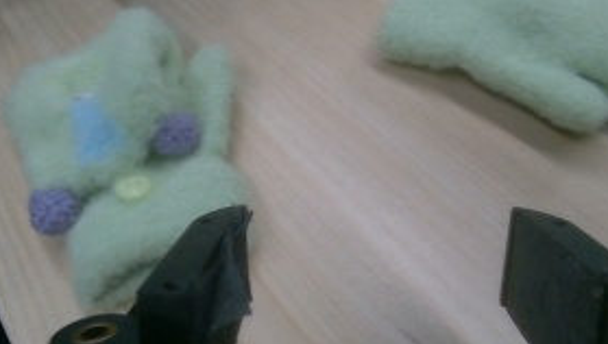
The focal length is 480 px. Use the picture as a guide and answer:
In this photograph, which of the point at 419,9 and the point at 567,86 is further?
the point at 419,9

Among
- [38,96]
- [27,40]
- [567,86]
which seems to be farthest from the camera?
[27,40]

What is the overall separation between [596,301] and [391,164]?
0.104 metres

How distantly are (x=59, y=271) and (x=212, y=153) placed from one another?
6.5cm

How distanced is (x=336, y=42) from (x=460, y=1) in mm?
53

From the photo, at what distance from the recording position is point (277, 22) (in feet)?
0.715

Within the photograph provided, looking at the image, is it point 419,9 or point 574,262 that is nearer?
point 574,262

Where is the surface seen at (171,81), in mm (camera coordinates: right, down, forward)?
(-48, -32, 177)

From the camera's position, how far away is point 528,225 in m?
0.086

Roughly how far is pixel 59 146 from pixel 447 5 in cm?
14.9

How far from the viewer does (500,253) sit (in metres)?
0.141

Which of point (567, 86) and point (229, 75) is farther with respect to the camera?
point (229, 75)

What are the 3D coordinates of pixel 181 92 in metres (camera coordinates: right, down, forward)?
(-0.045, -0.029, 0.183)

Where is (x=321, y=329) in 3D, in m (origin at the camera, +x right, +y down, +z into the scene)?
(0.005, 0.047, 0.137)

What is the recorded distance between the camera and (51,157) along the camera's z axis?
169 millimetres

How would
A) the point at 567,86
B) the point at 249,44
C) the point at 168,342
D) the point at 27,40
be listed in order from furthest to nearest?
the point at 27,40 > the point at 249,44 > the point at 567,86 > the point at 168,342

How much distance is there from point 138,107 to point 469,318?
125 millimetres

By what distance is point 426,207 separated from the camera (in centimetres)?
15.4

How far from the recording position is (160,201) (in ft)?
0.520

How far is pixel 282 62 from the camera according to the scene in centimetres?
20.3

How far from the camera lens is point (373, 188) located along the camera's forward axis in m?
0.162

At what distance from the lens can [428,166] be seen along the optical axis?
0.163 metres

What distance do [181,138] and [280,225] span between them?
4.5 cm
